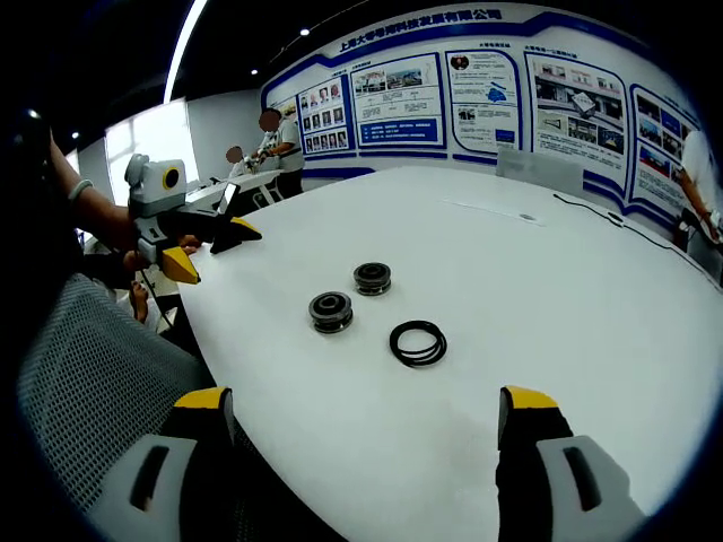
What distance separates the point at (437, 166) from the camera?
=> The depth is 2187 mm.
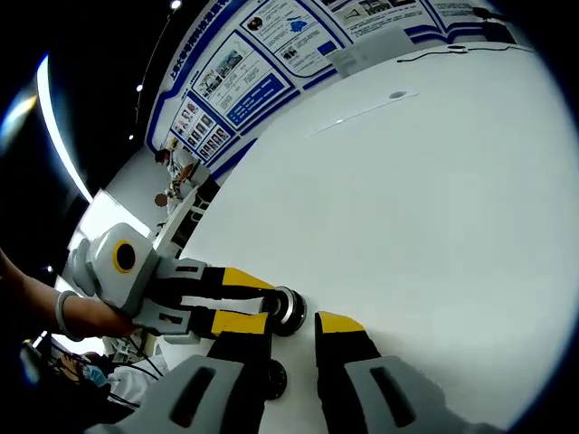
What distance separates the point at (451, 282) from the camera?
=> The depth is 88 mm.
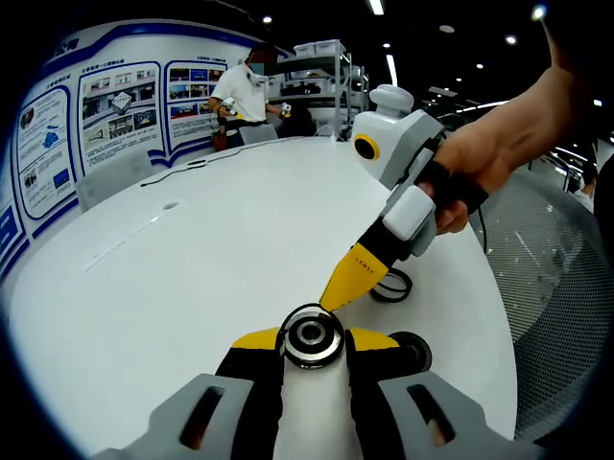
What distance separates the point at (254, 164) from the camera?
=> The depth is 662 mm.
